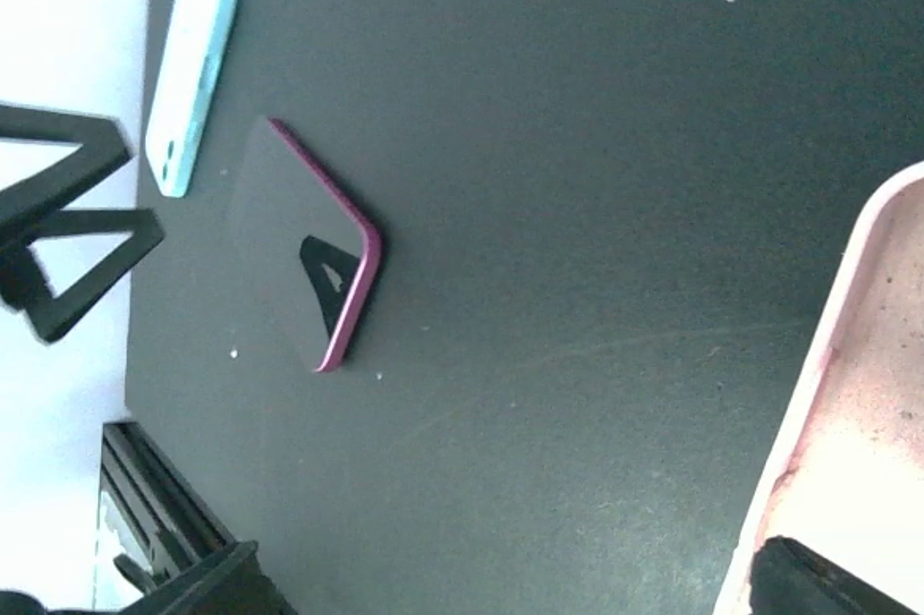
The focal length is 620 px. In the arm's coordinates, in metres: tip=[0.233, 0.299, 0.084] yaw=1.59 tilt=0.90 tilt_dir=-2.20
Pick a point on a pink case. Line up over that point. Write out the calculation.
Pink case: at (885, 467)
Going straight down, the gripper lands at: (732, 504)
Offset right in the picture ~ 0.033 m
Offset up in the picture ~ 0.012 m
Picture right, in the arm's axes = (cos(yaw), sin(yaw)) = (cos(1.59), sin(1.59)) = (-0.019, 1.000)
Picture up, in the arm's axes = (-sin(yaw), cos(yaw)) = (-1.000, -0.019)
Move = offset right * picture right + offset up * picture up = 0.033 * (-0.019, 1.000) + 0.012 * (-1.000, -0.019) = (-0.013, 0.033) m
Target = tip + move = (0.233, 0.299) + (-0.013, 0.033) = (0.220, 0.332) m
Length of the move = sqrt((-0.013)**2 + 0.033**2) = 0.035 m
Lined up already (within 0.02 m)? 0.035 >= 0.02, so no
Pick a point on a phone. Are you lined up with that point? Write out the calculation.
Phone: at (181, 95)
Going straight down, the gripper lands at: (732, 504)
Offset right in the picture ~ -0.363 m
Offset up in the picture ~ 0.220 m
Picture right, in the arm's axes = (cos(yaw), sin(yaw)) = (cos(1.59), sin(1.59)) = (-0.019, 1.000)
Picture up, in the arm's axes = (-sin(yaw), cos(yaw)) = (-1.000, -0.019)
Move = offset right * picture right + offset up * picture up = -0.363 * (-0.019, 1.000) + 0.220 * (-1.000, -0.019) = (-0.213, -0.367) m
Target = tip + move = (0.233, 0.299) + (-0.213, -0.367) = (0.020, -0.068) m
Length of the move = sqrt((-0.213)**2 + (-0.367)**2) = 0.424 m
Lined up (within 0.02 m)? 0.424 >= 0.02, so no
